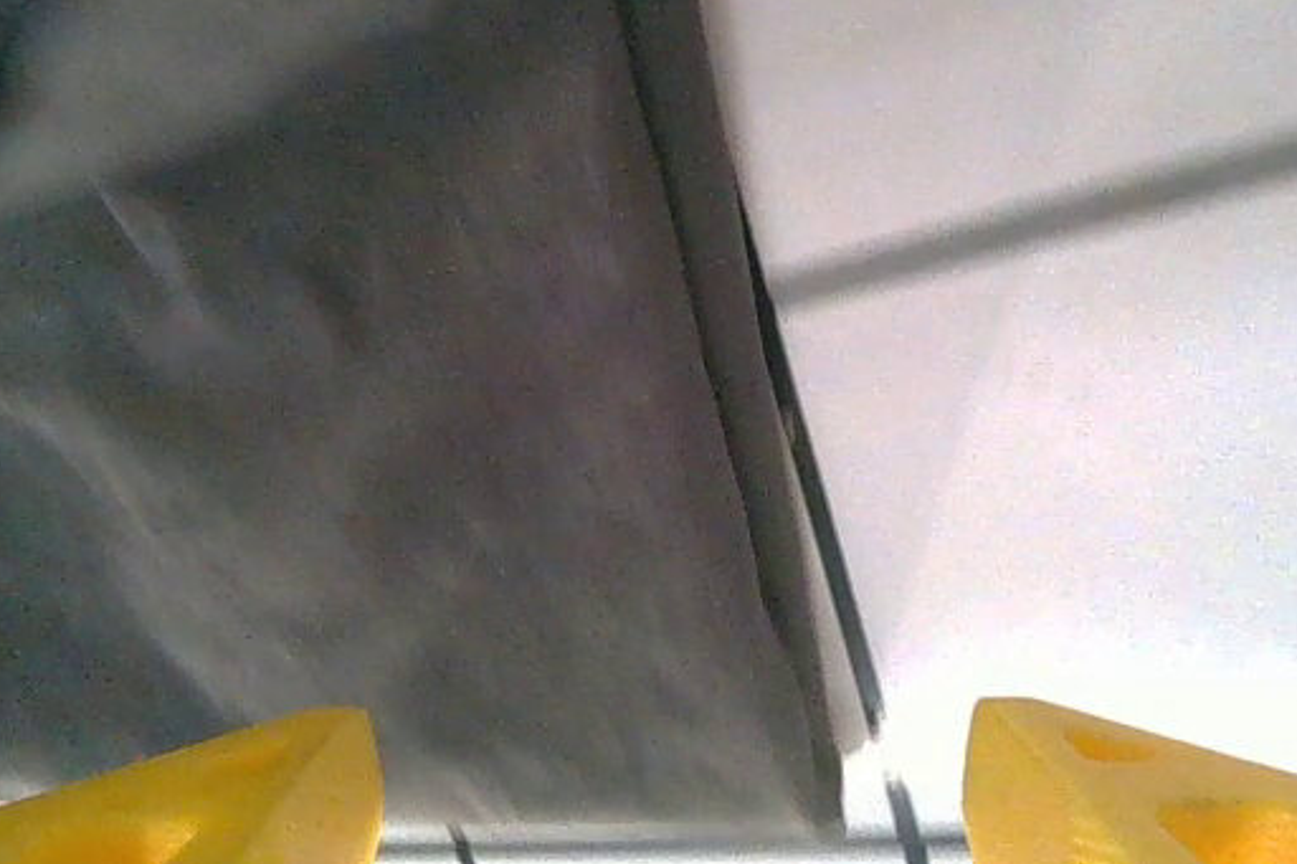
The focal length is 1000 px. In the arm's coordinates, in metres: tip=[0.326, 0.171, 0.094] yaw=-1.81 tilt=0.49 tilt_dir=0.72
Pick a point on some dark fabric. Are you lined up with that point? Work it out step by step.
Dark fabric: at (320, 312)
Going straight down, the gripper lands at: (861, 506)
Error right in the picture ≈ -0.102 m
Error up in the picture ≈ 0.031 m
Picture right, in the arm's axes = (cos(yaw), sin(yaw)) = (cos(-1.81), sin(-1.81)) = (-0.237, -0.972)
Picture up, in the arm's axes = (-sin(yaw), cos(yaw)) = (0.972, -0.237)
Move = error right × picture right + error up × picture up = -0.102 × (-0.237, -0.972) + 0.031 × (0.972, -0.237) = (0.054, 0.092) m
Goal = tip + move = (0.326, 0.171) + (0.054, 0.092) = (0.380, 0.263) m
Length of the move = √(0.054² + 0.092²) = 0.107 m
Lined up (within 0.02 m)? 0.107 ≥ 0.02, so no
